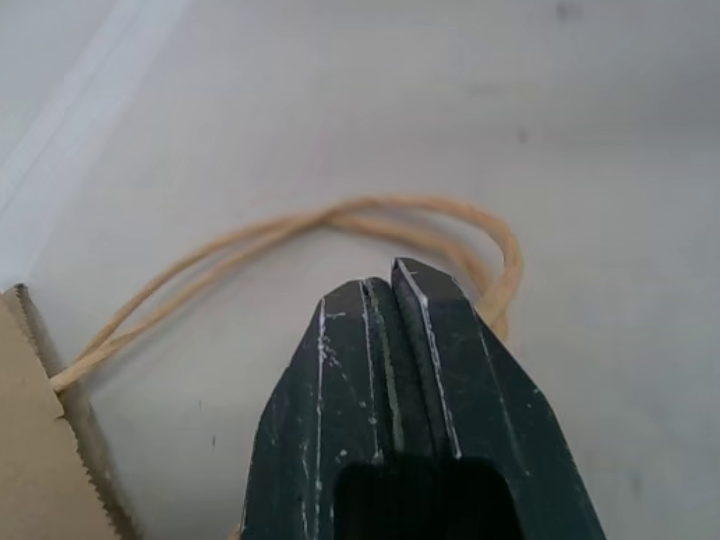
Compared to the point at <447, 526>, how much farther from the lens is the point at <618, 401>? 3.2 centimeters
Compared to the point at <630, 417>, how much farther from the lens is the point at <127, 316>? 4.0 centimeters
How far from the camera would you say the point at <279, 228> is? 13.6 centimeters
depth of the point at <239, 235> 13.7 centimeters
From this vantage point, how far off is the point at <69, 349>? 13.3 centimeters
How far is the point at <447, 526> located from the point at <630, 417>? 4.6 centimeters
